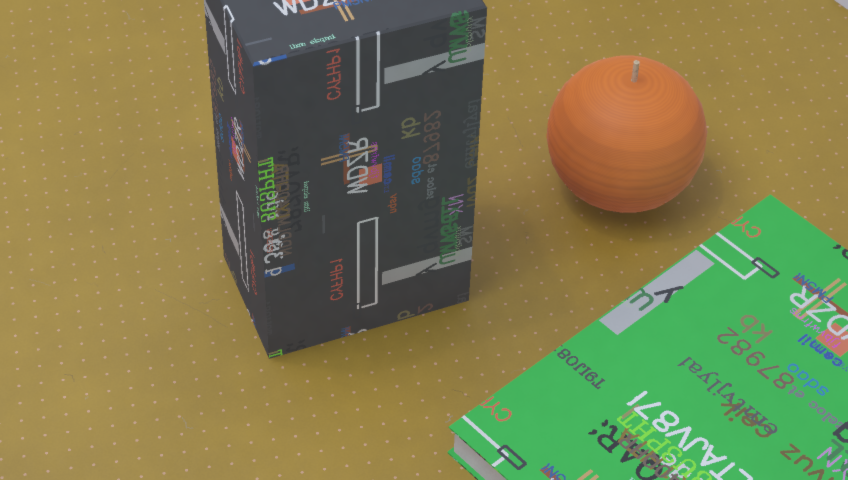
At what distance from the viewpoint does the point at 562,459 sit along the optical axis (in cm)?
73.7

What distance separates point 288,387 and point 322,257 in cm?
5.9

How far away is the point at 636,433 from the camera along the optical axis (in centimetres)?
74.6

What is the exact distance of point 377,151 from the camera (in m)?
0.724

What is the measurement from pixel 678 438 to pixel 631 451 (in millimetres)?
19

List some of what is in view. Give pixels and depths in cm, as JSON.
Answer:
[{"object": "box", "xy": [345, 159], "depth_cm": 72.0}]

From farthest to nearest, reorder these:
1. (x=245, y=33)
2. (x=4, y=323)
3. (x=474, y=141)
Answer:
(x=4, y=323) → (x=474, y=141) → (x=245, y=33)

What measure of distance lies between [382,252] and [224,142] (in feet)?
0.246

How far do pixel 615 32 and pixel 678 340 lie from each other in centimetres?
20.2

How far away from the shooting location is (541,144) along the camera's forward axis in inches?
34.40

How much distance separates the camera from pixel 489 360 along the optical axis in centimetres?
79.0

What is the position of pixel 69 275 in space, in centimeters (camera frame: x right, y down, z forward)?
(-14.7, 1.5, 81.5)

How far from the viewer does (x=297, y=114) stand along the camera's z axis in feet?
2.277

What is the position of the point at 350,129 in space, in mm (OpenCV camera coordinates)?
(-27, -40, 710)

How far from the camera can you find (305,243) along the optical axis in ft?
2.445

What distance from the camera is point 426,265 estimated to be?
30.83 inches

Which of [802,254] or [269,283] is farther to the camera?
[802,254]

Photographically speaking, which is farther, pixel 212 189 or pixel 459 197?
pixel 212 189
